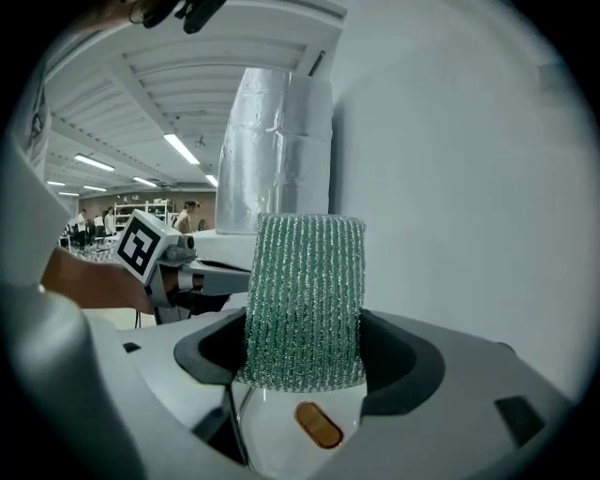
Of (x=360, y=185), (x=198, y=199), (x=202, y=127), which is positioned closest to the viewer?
(x=360, y=185)

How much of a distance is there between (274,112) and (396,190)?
17.84 inches

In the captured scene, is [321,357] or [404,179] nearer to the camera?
[321,357]

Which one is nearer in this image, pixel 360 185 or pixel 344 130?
pixel 360 185

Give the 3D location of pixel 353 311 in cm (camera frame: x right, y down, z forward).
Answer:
(3.8, 5.2, 9.3)

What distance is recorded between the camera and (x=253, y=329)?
3.36 inches

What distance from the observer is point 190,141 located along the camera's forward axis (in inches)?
74.16

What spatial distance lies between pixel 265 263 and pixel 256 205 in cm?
34.3

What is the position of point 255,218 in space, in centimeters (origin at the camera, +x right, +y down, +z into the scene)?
(-14.0, -6.3, 40.9)

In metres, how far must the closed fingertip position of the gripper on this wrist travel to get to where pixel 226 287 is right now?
0.097

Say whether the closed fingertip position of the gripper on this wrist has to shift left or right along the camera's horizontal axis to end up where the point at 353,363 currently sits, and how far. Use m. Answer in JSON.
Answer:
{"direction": "right", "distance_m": 0.044}

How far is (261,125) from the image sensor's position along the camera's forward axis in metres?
0.374

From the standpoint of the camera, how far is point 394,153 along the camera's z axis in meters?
0.282

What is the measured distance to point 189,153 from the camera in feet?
6.090

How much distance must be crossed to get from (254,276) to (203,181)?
5.675 meters

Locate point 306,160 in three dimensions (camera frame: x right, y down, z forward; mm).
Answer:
(13, -259, 426)

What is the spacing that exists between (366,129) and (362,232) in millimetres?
454

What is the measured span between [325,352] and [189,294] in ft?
0.570

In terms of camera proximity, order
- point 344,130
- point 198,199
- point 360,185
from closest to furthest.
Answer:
point 360,185
point 344,130
point 198,199

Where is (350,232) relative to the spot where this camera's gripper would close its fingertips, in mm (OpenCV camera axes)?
(46, -59, 6)

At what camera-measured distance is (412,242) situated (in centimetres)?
24.9

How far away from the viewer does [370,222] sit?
0.363 meters

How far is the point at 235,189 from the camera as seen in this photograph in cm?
38.4

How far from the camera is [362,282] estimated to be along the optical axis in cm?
10.1

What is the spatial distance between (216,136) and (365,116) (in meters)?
2.742

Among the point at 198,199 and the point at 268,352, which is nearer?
the point at 268,352

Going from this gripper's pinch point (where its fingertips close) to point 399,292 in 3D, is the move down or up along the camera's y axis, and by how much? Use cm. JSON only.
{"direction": "down", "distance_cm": 6.4}
